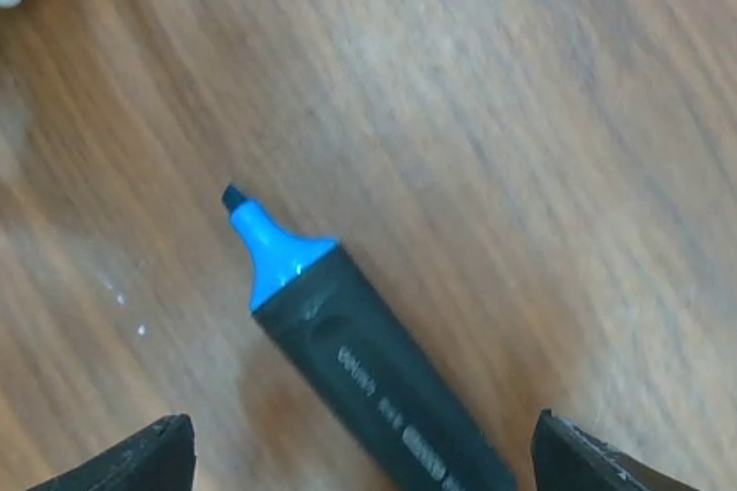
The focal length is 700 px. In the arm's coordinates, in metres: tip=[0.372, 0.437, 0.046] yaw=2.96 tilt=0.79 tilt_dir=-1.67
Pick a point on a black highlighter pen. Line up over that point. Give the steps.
Black highlighter pen: pixel (370, 377)
Spot straight below the gripper: (366, 414)
Gap right in the image ≈ 0.002 m
Gap up in the image ≈ 0.008 m
Image right, in the arm's axes = (cos(yaw), sin(yaw)) = (cos(2.96), sin(2.96)) = (-0.984, 0.181)
Image up, in the arm's axes = (-sin(yaw), cos(yaw)) = (-0.181, -0.984)
Move = gap right · image right + gap up · image up = 0.002 · (-0.984, 0.181) + 0.008 · (-0.181, -0.984) = (-0.003, -0.008) m
New position = tip + move = (0.372, 0.437) + (-0.003, -0.008) = (0.369, 0.429) m
Distance to move = √((-0.003)² + (-0.008)²) = 0.009 m
Lined up before the move (within 0.02 m)? 0.009 < 0.02, so yes
